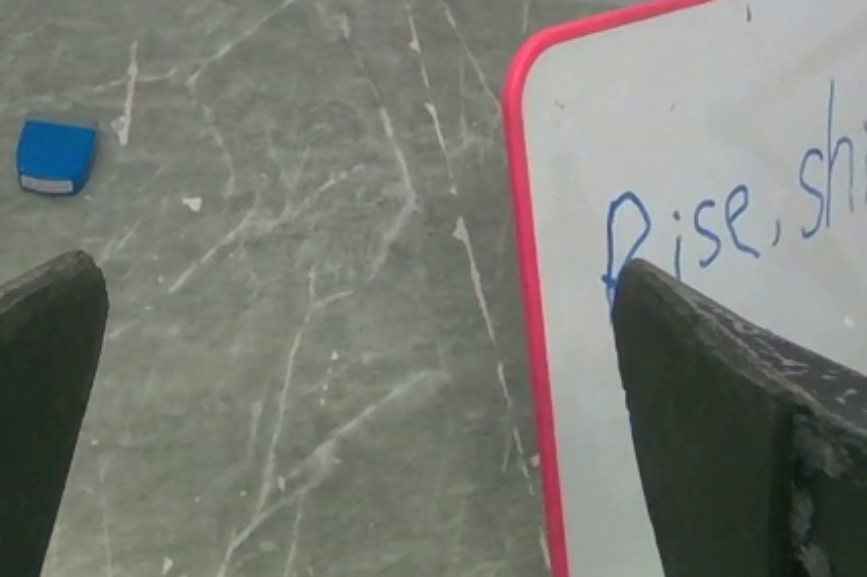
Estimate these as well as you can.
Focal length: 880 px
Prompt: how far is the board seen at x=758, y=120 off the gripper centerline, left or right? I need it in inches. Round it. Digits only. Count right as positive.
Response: 7

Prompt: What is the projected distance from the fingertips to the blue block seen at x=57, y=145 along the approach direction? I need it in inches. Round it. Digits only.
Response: 10

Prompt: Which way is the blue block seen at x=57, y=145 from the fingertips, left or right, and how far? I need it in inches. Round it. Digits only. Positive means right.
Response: -8

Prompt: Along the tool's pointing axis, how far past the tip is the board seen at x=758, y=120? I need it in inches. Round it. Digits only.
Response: 7

